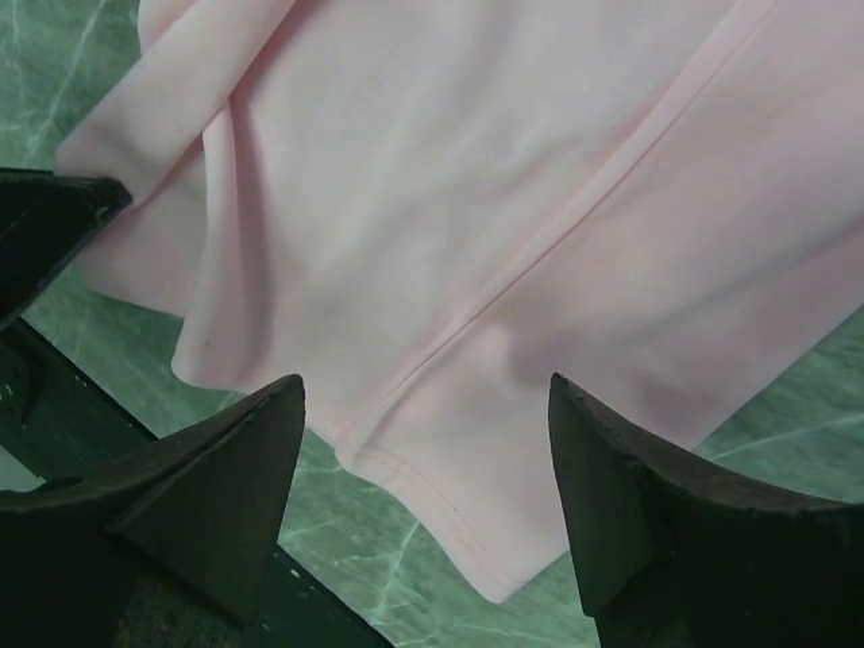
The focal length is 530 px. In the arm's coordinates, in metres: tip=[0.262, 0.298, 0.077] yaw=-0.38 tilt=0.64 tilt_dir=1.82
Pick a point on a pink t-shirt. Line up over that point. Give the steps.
Pink t-shirt: pixel (473, 176)
Where the gripper would land: (496, 315)
Gap right in the image ≈ -0.010 m
Gap up in the image ≈ 0.051 m
Image right, in the arm's axes = (cos(yaw), sin(yaw)) = (cos(-0.38), sin(-0.38)) = (0.929, -0.371)
Image up, in the arm's axes = (-sin(yaw), cos(yaw)) = (0.371, 0.929)
Move = gap right × image right + gap up × image up = -0.010 × (0.929, -0.371) + 0.051 × (0.371, 0.929) = (0.010, 0.051) m
Target = tip + move = (0.262, 0.298) + (0.010, 0.051) = (0.272, 0.349) m
Length of the move = √(0.010² + 0.051²) = 0.052 m
Lined up to begin with (within 0.02 m)? 0.052 ≥ 0.02, so no
